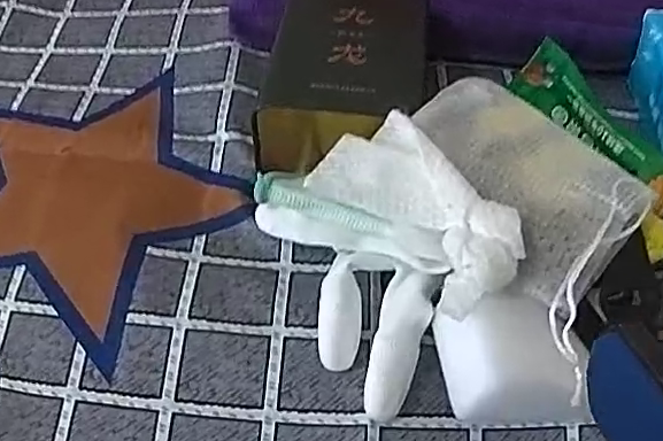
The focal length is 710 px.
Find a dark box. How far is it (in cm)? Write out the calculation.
Pixel: (347, 66)
Endpoints: (267, 68), (431, 81)
Apparent size = √((431 − 267)² + (81 − 68)²) = 165 px
Real size ≈ 7.8 cm
Distance = focal length × real size ÷ apparent size = 710 × 7.8 ÷ 165 = 33.6 cm
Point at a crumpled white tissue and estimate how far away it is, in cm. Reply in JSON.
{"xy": [422, 192], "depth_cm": 27.0}
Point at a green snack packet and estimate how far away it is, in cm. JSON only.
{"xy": [594, 111], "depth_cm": 34.8}
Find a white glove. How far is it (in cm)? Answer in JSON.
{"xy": [387, 307], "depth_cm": 28.0}
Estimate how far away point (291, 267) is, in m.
0.329
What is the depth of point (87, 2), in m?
0.484
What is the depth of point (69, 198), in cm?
35.4
